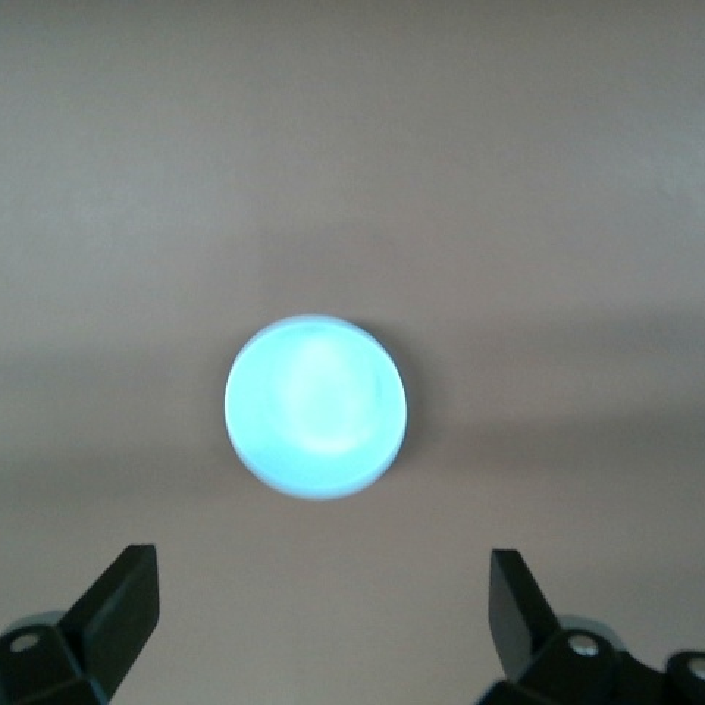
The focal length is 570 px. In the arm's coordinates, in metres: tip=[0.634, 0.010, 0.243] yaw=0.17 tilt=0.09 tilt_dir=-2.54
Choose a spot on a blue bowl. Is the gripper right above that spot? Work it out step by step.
Blue bowl: at (315, 392)
Spot straight below the gripper: (375, 386)
Error right in the picture ≈ -0.044 m
Error up in the picture ≈ -0.006 m
Picture right, in the arm's axes = (cos(yaw), sin(yaw)) = (cos(0.17), sin(0.17)) = (0.986, 0.169)
Picture up, in the arm's axes = (-sin(yaw), cos(yaw)) = (-0.169, 0.986)
Move = error right × picture right + error up × picture up = -0.044 × (0.986, 0.169) + (-0.006) × (-0.169, 0.986) = (-0.042, -0.013) m
Goal = tip + move = (0.634, 0.010) + (-0.042, -0.013) = (0.592, -0.003) m
Distance to move = √((-0.042)² + (-0.013)²) = 0.044 m
Lined up (within 0.02 m)? 0.044 ≥ 0.02, so no
